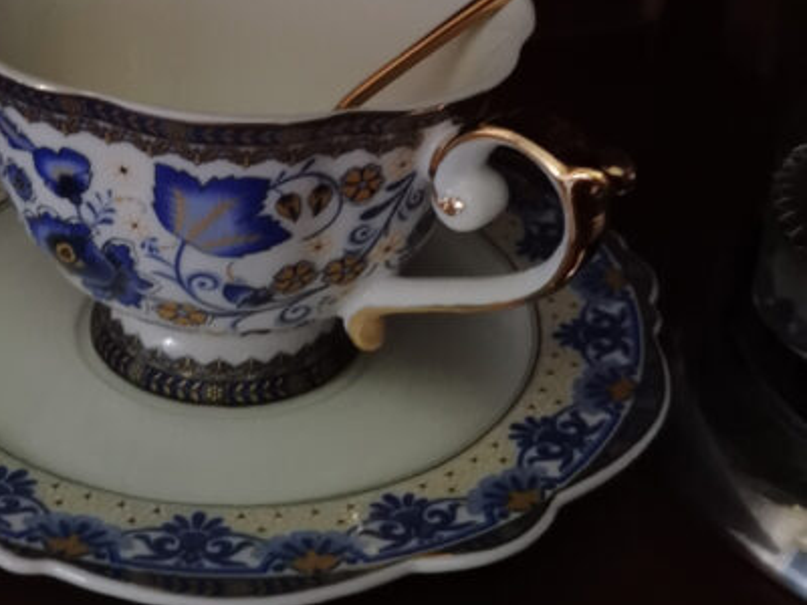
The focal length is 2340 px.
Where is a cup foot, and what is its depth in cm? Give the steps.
Location: (218, 372)
Edges: (97, 353), (348, 364)
Size in the image = sqrt((348 - 97)^2 + (364 - 353)^2) = 251 px
Real size ≈ 4.2 cm
Distance = focal length * real size / size in the image = 2340 * 4.2 / 251 = 39.2 cm
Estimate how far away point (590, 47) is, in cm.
52.0
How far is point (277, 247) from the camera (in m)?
0.367
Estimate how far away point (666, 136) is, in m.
0.499
